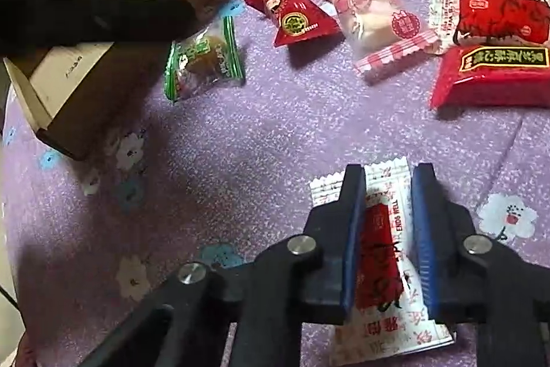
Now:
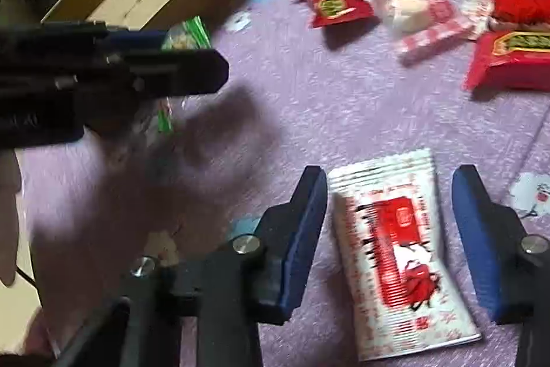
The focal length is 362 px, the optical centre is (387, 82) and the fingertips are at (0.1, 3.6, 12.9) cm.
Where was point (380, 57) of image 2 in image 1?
[344, 75]
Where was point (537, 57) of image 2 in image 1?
[505, 72]
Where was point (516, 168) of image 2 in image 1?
[484, 190]
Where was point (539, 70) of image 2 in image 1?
[508, 86]
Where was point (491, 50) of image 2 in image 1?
[457, 66]
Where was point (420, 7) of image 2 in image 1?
[384, 23]
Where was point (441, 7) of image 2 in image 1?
[405, 21]
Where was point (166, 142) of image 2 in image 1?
[135, 165]
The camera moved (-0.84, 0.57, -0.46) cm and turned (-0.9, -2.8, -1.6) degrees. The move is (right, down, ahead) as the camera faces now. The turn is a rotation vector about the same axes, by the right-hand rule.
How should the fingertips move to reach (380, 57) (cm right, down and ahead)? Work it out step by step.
Match in image 1: (344, 75)
Lens distortion: small
Without the rotation = (344, 75) rotated by (0.9, 2.8, 1.6) degrees = (362, 68)
Parallax in x = 362 − 380 = -18 px
Pixels from centre = 362 − 387 = -25 px
Depth = (focal length × move right − pixels from centre × move ahead) ÷ parallax = (362 × (-0.84) − (-25) × (-0.46)) ÷ (-18) = (-304.08 − 11.5) ÷ (-18) = -315.58 ÷ (-18) = 17.5 cm
Right of the camera = (x − centre x) × depth ÷ focal length = (380 − 387) × 17.5 ÷ 362 = -0.3 cm
Down from the camera = (y − centre y) × depth ÷ focal length = (57 − 82) × 17.5 ÷ 362 = -1.2 cm
From the fingertips = (right, down, depth) − fingertips = (-0.3, -1.2, 17.5) − (0.1, 3.6, 12.9) = (-0.4, -4.8, 4.6) cm
Between the fingers? no
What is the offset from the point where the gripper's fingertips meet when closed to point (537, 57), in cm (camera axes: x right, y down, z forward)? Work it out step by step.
Match in image 1: (505, 72)
Lens distortion: too large to triangulate
Depth by eye ≈ 13.8 cm
Right of the camera ≈ 6.1 cm
Down from the camera ≈ -1.0 cm
From the fingertips = (right, down, depth) − fingertips = (6.1, -1.0, 13.8) − (0.1, 3.6, 12.9) = (6.0, -4.6, 0.9) cm
Between the fingers? no
